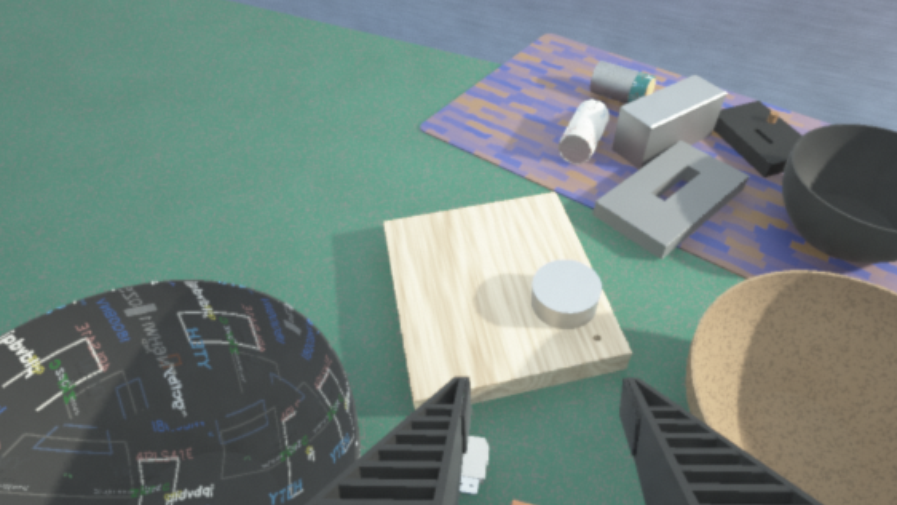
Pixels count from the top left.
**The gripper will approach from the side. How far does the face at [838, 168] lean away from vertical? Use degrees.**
31

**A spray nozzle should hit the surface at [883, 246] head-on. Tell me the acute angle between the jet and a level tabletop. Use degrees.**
11

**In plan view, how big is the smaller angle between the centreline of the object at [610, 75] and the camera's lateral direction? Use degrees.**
35

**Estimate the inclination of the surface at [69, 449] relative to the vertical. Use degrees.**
40

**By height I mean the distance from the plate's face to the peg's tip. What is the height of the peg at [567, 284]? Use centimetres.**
2.0

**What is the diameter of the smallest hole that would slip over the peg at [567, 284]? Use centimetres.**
4.8

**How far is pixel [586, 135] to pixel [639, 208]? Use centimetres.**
9.2

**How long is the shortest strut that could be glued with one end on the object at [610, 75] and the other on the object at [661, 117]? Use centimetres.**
3.0

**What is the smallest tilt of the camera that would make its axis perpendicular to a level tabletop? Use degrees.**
43

